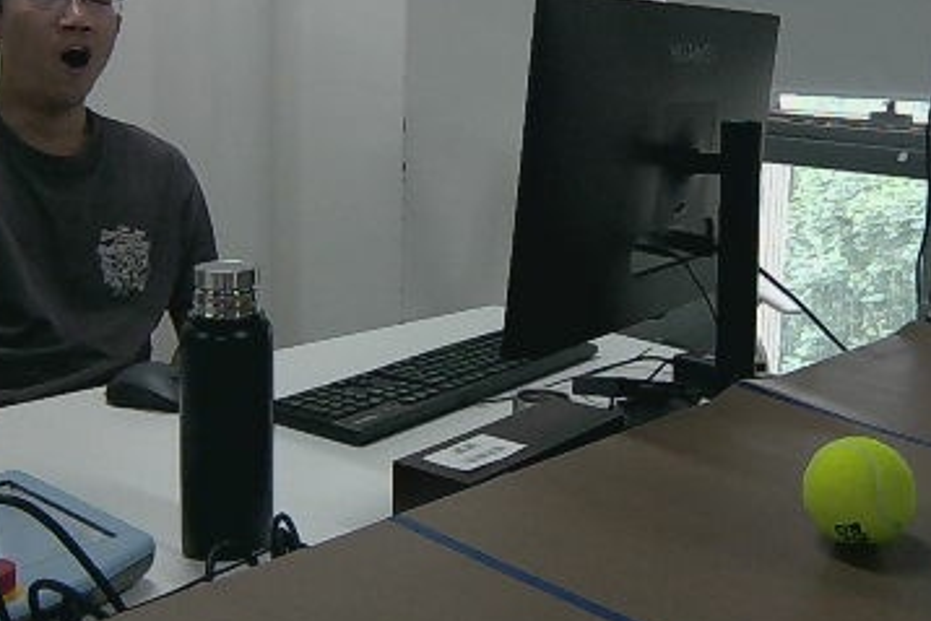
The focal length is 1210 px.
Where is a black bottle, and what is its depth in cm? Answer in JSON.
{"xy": [222, 406], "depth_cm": 91.8}
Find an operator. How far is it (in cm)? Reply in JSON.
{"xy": [14, 229], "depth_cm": 156.8}
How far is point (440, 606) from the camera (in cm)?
65.8
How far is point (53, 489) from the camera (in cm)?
99.0
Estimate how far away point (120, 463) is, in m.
1.123
